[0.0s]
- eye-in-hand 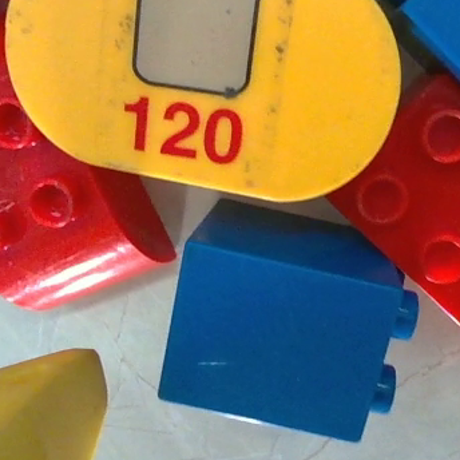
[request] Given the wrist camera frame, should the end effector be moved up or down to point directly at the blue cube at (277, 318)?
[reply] Up
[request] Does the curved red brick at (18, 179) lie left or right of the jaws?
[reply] Left
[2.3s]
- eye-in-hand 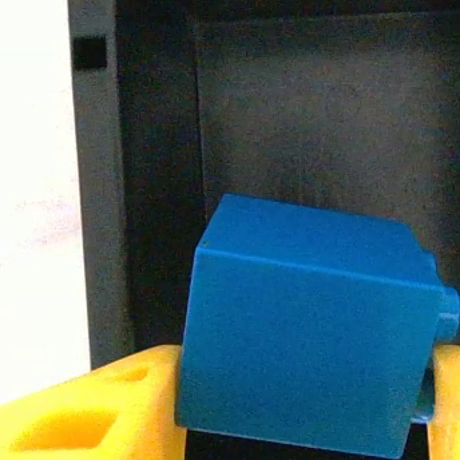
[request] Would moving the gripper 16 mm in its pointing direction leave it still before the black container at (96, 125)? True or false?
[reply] True
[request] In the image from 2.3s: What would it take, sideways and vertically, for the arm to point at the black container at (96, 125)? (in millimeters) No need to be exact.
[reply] Left: 41 mm, then up: 36 mm
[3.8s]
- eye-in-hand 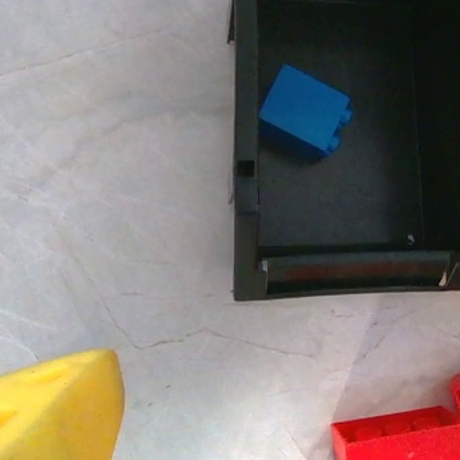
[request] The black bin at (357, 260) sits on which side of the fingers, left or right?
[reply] Right
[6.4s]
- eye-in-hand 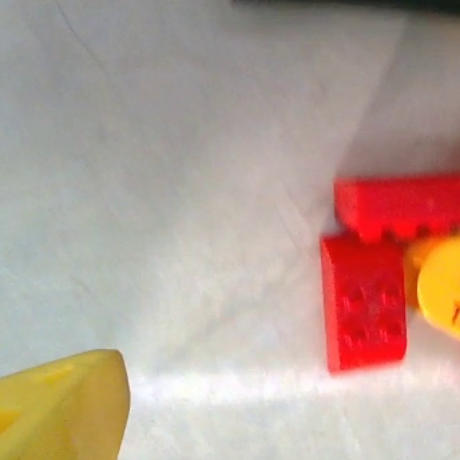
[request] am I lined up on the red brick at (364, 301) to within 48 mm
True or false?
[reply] False
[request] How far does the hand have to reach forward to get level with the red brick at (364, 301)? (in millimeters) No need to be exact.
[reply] 107 mm
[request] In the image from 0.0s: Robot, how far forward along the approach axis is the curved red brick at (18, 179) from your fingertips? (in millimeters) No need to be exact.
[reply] 21 mm
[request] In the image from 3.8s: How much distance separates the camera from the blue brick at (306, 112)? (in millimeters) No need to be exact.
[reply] 264 mm
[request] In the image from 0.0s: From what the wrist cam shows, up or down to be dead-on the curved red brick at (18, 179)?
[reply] Up
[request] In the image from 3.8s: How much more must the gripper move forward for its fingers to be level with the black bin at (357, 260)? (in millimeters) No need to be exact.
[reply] 139 mm
